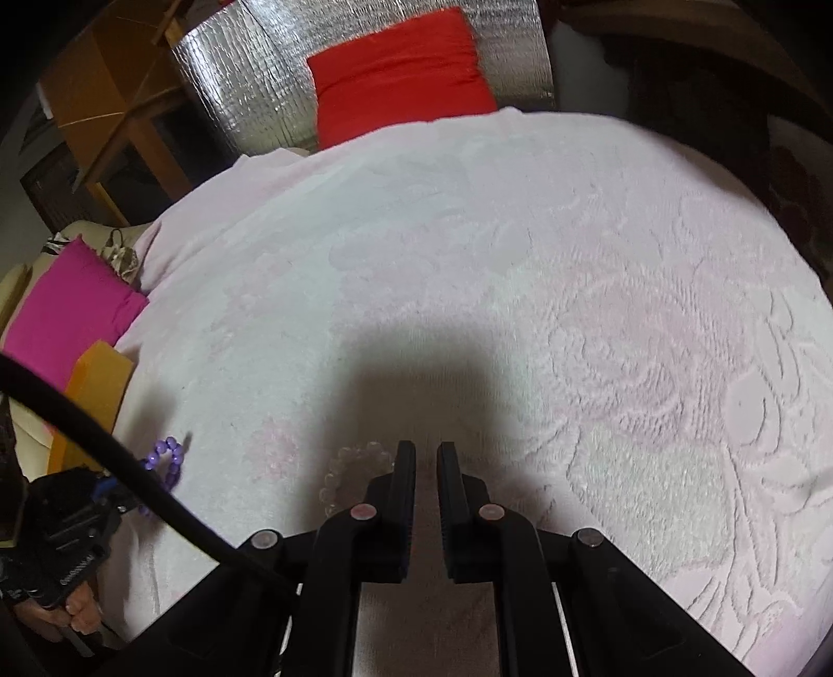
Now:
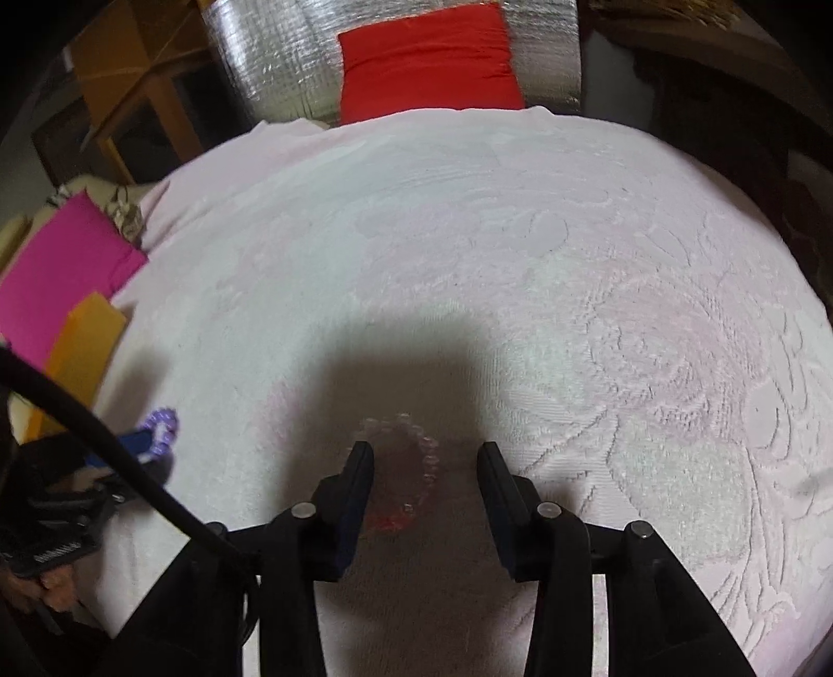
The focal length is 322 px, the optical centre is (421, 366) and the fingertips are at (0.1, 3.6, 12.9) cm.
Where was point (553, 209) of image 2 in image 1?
[518, 218]
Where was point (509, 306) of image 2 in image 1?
[469, 328]
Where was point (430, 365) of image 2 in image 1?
[395, 394]
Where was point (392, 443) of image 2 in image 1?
[365, 469]
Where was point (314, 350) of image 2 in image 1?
[296, 386]
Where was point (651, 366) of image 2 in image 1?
[618, 372]
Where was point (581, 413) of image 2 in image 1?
[540, 428]
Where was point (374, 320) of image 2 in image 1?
[344, 354]
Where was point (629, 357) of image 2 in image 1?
[594, 365]
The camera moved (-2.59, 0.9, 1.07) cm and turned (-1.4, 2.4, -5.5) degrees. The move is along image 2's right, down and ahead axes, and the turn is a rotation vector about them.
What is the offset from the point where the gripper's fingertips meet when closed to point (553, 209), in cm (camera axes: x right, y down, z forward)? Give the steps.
Match in image 1: (518, 218)
Lens distortion: too large to triangulate
Depth ~ 21.2 cm
Right of the camera ~ 10.2 cm
Down from the camera ~ -12.2 cm
Offset = (right, down, depth) - fingertips = (10.2, -12.2, 21.2) - (0.1, 3.6, 12.9) = (10.1, -15.8, 8.3) cm
Between the fingers? no
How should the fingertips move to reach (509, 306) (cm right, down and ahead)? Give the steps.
Match in image 1: (469, 328)
Lens distortion: small
With the camera's turn undone = (469, 328) rotated by (1.4, -2.4, 5.5) degrees = (459, 324)
Disparity in x = 459 - 509 = -50 px
Pixels from centre = 459 - 421 = 38 px
Depth = (focal length * move right - pixels from centre * move ahead) / disparity = (322 * (-2.59) - 38 * 1.07) / (-50) = (-833.98 - 40.66) / (-50) = -874.64 / (-50) = 17.5 cm
Right of the camera ~ 5.0 cm
Down from the camera ~ -3.4 cm
Offset = (right, down, depth) - fingertips = (5.0, -3.4, 17.5) - (0.1, 3.6, 12.9) = (4.9, -7.0, 4.6) cm
Between the fingers? no
